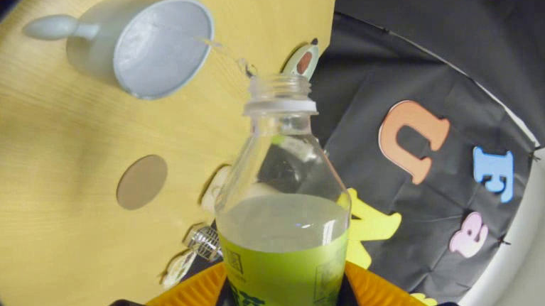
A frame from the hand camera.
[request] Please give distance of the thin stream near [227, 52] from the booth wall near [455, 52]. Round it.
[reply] Approx. 89cm
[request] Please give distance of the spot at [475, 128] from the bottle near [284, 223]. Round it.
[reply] Approx. 108cm
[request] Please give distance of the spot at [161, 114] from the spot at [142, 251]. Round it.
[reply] Approx. 40cm
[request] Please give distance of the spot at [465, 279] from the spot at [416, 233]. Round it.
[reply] Approx. 53cm
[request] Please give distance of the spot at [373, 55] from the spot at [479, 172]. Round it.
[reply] Approx. 74cm
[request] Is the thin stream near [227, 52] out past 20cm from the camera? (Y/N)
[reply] Y
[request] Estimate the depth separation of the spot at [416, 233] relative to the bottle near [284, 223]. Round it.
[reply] Approx. 64cm
